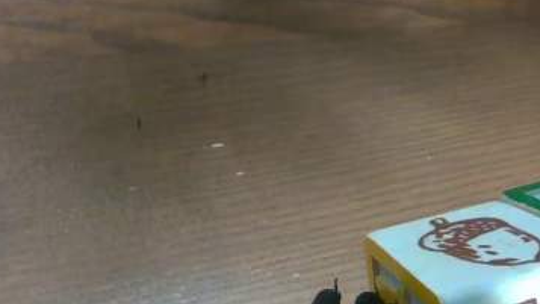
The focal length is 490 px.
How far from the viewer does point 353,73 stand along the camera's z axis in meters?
0.27

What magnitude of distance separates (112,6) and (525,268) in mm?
233

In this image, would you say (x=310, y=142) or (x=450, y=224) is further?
(x=310, y=142)

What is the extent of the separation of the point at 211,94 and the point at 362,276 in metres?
0.12

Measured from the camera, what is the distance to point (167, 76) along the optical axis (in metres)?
0.25

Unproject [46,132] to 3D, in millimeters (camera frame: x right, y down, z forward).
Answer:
(-100, -9, 241)

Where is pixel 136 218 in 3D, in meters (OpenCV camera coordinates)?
(-0.060, 0.031, 0.241)

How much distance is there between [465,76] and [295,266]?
0.493 feet

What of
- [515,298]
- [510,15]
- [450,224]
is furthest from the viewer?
[510,15]

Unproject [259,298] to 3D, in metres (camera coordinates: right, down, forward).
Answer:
(-0.004, 0.071, 0.244)

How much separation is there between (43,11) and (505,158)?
0.26m

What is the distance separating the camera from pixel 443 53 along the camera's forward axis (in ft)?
0.93

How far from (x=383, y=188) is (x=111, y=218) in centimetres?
13.5

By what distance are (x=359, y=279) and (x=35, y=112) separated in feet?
0.57

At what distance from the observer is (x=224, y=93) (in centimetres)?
25.7

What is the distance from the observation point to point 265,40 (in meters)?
0.27

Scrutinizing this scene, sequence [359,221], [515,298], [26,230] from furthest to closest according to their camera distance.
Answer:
[359,221] > [26,230] > [515,298]

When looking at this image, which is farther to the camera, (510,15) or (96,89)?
(510,15)

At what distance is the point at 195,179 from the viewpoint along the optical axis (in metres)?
0.25

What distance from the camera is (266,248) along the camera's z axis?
0.813 ft

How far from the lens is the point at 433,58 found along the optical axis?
0.919 ft

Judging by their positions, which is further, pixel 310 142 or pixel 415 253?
pixel 310 142

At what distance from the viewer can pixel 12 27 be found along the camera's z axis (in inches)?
9.68
